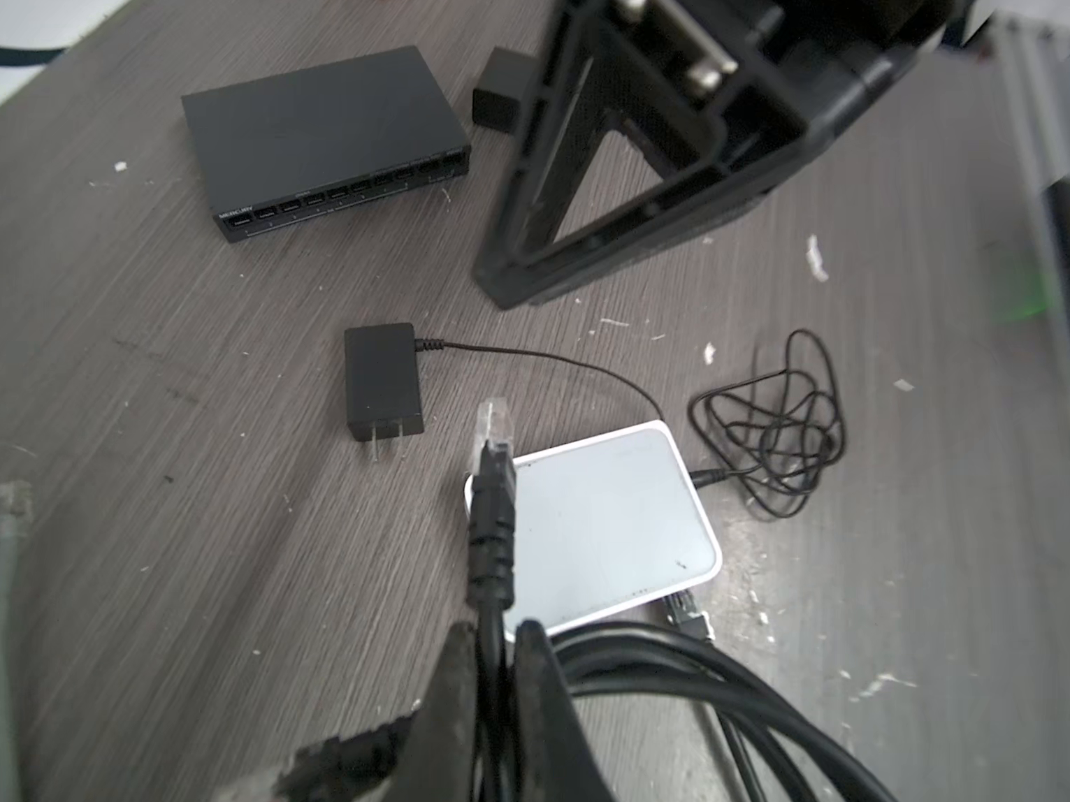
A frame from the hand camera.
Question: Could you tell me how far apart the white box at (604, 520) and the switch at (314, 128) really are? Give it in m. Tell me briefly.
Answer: Straight-line distance, the white box to the switch: 0.277 m.

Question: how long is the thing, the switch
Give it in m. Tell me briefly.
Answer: The maximum extent of the switch is roughly 0.158 m.

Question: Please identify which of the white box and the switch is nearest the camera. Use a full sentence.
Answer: Of the white box and the switch, nearest the camera position is the white box.

